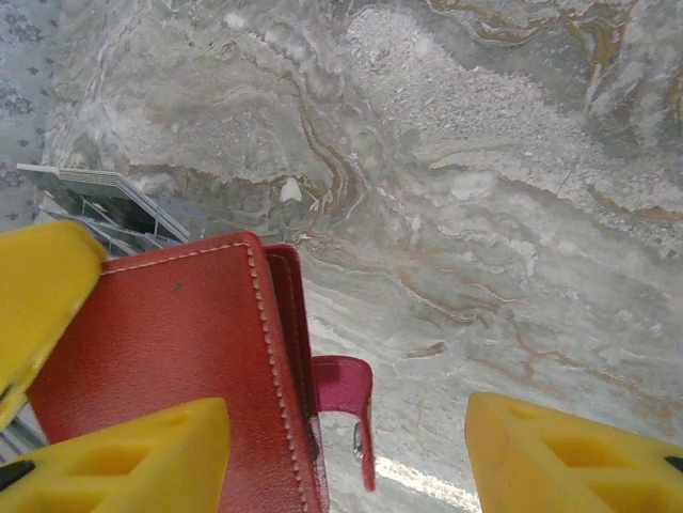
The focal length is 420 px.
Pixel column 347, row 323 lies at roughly 0.261 m from the camera.
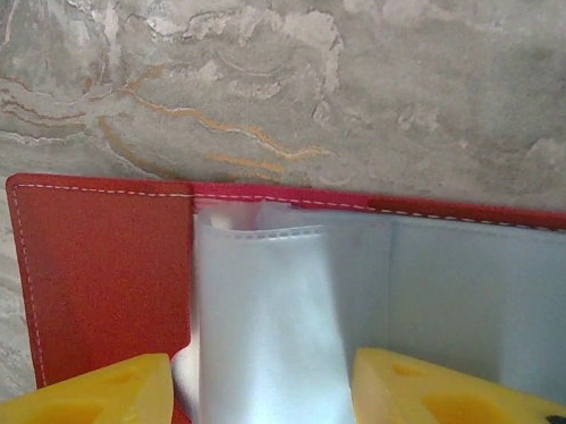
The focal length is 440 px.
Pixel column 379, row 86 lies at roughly 0.089 m from the camera.
